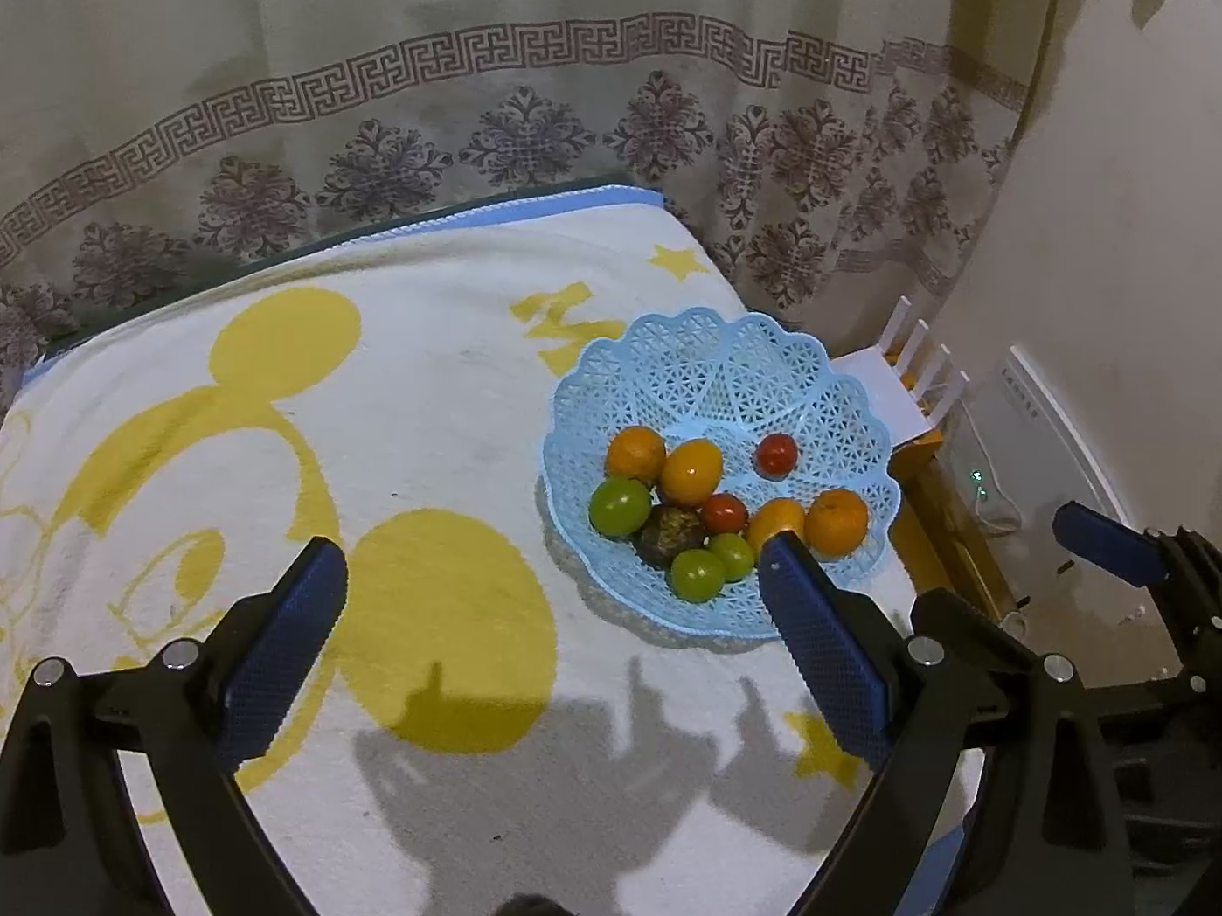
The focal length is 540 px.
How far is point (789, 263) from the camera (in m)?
0.650
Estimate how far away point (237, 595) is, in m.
0.296
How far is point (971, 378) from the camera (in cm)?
79.4
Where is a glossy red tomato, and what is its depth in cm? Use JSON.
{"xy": [725, 516], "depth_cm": 29.6}
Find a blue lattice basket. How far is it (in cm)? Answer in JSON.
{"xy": [696, 374], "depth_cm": 36.5}
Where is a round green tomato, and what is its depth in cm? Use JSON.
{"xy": [618, 508], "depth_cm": 28.5}
